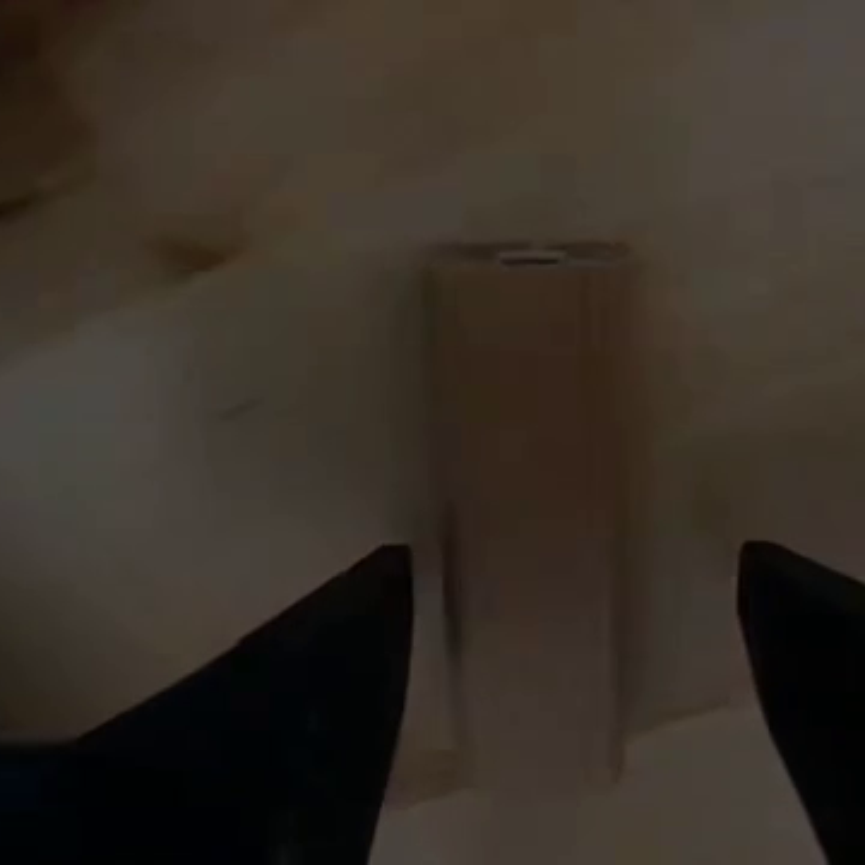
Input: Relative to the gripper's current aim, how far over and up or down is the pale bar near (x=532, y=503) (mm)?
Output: Left: 6 millimeters and up: 8 millimeters.
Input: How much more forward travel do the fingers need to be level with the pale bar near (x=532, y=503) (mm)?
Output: 6 millimeters.
